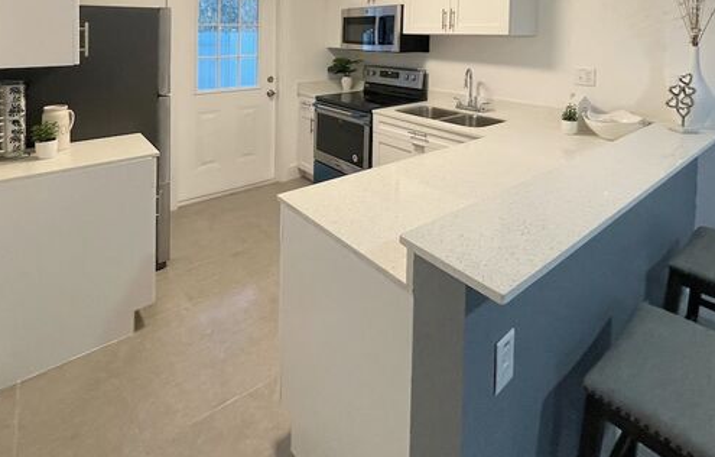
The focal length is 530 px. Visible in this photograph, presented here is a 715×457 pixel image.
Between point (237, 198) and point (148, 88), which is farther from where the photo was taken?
point (237, 198)

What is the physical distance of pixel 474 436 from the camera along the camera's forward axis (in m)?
1.06

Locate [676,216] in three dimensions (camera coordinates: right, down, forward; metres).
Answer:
(1.46, -0.06, 2.31)

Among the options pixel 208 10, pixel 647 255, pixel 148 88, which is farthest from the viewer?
pixel 208 10

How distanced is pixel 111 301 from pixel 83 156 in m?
0.68

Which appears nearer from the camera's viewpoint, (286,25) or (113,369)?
(113,369)

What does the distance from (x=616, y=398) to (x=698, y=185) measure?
1.91m

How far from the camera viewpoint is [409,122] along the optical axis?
3.70m

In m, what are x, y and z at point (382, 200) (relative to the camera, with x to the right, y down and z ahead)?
(0.08, -0.09, 1.69)

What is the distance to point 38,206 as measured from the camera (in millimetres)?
2254

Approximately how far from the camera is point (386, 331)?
4.10 feet

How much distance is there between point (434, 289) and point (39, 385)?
1994 millimetres

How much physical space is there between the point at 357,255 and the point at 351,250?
1.2 inches

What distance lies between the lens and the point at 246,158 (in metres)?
5.08

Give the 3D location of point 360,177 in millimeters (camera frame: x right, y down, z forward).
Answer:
(13, -188, 1926)

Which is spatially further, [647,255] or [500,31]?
[500,31]

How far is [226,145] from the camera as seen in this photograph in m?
4.90

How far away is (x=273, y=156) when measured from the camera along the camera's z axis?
17.2ft

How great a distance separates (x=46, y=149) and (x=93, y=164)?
0.74ft

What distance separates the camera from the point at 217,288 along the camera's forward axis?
3.12 m

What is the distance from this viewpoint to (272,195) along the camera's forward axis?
4.94m

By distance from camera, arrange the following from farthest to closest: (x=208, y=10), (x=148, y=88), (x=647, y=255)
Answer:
(x=208, y=10) → (x=148, y=88) → (x=647, y=255)

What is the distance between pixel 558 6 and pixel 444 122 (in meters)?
1.00
